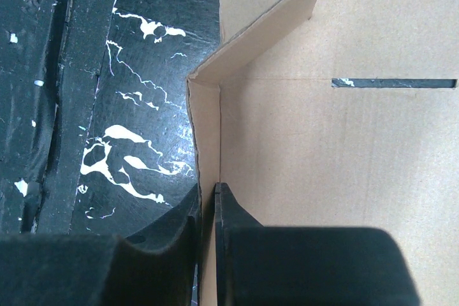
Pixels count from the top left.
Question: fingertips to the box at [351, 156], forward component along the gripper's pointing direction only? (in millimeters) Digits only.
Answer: 12

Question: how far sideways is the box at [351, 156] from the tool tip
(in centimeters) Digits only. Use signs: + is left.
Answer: -7.8

